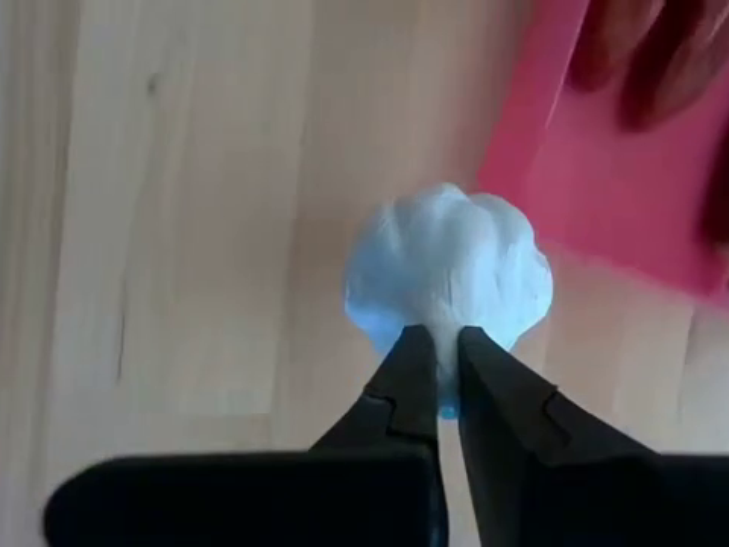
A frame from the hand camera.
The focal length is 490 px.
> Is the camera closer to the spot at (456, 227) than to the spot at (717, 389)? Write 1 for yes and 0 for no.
1
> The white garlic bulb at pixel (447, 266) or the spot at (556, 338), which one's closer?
The white garlic bulb at pixel (447, 266).
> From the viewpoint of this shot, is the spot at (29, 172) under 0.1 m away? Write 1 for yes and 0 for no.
0
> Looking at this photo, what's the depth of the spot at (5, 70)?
0.199 m.
